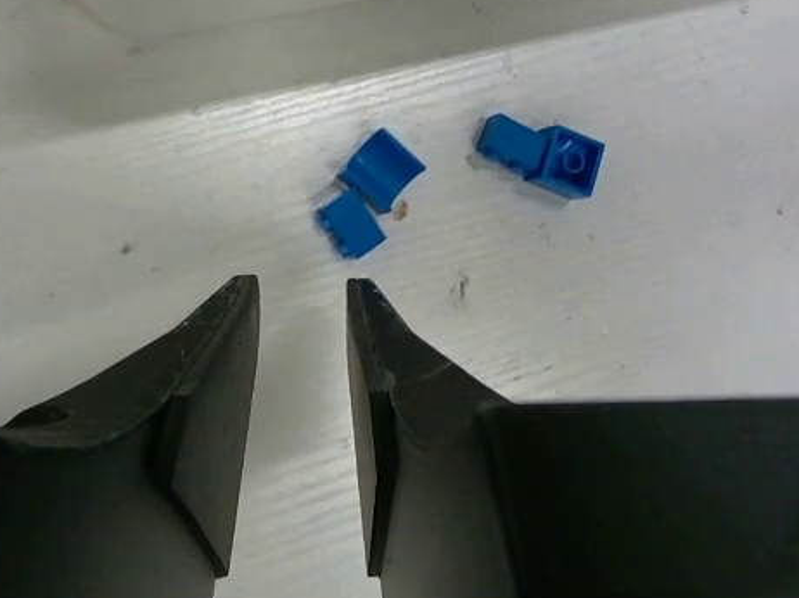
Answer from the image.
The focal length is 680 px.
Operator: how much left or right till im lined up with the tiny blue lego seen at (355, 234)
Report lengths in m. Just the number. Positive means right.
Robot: 0.010
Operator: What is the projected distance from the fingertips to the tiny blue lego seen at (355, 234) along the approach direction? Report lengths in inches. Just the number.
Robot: 0.9
